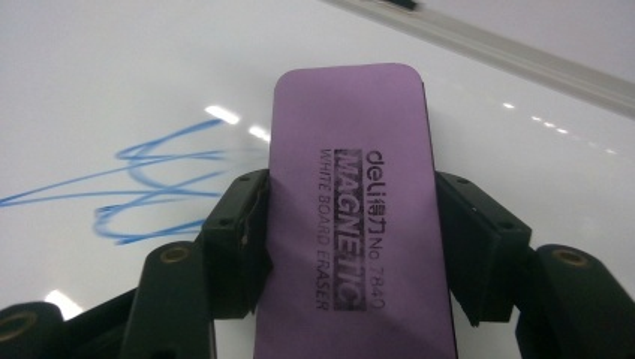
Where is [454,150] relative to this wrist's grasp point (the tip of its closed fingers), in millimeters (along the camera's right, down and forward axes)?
(47, -18, 21)

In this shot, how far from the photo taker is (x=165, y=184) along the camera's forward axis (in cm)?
12.9

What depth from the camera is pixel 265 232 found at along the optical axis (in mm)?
85

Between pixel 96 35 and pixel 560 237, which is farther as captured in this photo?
pixel 96 35

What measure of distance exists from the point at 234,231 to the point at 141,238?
0.245 ft

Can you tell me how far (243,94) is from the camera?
0.472 feet

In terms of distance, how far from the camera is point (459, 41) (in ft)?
0.50

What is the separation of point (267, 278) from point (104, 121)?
0.364ft

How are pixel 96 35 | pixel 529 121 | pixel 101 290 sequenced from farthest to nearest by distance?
pixel 96 35
pixel 529 121
pixel 101 290

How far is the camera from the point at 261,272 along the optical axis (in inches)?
3.15

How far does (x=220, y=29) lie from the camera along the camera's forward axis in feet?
0.52

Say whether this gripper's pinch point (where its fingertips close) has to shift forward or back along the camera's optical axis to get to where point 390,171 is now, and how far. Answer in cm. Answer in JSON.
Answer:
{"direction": "back", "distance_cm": 2.7}

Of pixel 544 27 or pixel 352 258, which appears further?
pixel 544 27

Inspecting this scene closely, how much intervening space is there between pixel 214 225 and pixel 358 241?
0.04m

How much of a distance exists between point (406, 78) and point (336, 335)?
0.07m

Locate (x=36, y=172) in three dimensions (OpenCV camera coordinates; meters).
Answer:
(-0.114, -0.003, 0.132)

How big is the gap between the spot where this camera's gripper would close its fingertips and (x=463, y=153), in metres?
0.06

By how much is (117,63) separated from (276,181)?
4.62 inches

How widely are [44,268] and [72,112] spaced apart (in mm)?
67

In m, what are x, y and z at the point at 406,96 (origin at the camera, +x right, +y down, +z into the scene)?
(0.025, -0.023, 0.092)

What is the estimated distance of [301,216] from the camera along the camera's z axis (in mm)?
85

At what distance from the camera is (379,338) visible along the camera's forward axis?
2.92 inches

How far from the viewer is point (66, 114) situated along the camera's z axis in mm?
142

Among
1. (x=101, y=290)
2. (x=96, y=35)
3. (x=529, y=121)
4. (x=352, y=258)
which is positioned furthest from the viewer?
(x=96, y=35)

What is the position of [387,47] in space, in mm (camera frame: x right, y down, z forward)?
(33, -62, 152)

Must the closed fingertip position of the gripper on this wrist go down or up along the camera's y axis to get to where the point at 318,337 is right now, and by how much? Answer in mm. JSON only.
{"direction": "down", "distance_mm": 30}

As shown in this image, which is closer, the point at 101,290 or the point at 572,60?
the point at 101,290
